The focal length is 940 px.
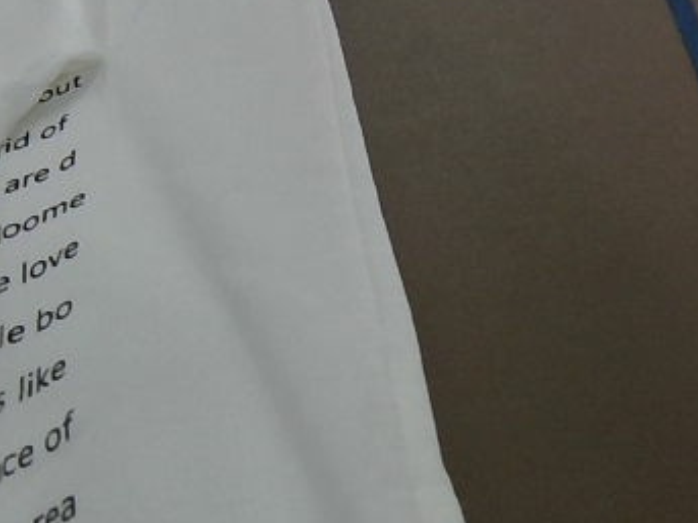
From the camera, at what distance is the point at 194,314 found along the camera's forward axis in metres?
0.283

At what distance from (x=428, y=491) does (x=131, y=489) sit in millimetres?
98

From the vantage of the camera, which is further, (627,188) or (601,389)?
(627,188)

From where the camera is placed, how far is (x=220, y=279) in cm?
28.2

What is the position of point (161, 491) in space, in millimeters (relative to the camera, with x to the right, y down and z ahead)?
(-51, 63, 260)

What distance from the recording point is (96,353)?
11.49 inches

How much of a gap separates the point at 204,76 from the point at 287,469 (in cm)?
14.3

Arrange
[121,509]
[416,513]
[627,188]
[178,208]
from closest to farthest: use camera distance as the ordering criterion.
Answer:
[416,513] → [121,509] → [178,208] → [627,188]

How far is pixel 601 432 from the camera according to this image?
32.4 centimetres

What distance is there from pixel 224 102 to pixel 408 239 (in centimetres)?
8.9

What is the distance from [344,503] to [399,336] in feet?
0.142

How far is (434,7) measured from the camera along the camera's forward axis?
39.0cm

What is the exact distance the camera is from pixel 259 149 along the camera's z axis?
0.961ft

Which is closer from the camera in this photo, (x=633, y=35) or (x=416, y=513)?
(x=416, y=513)

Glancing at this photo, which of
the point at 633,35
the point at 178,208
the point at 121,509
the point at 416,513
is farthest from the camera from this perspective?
the point at 633,35

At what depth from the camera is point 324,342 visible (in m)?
0.247

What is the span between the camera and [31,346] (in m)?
0.305

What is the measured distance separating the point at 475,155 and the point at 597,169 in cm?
4.7

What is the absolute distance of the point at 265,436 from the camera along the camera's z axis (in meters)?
0.249

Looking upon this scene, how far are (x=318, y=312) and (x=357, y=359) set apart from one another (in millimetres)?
20

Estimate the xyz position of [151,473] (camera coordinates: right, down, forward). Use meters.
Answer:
(-0.055, 0.059, 0.264)

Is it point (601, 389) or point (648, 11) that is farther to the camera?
point (648, 11)

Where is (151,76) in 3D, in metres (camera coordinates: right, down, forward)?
(-0.068, -0.064, 0.328)
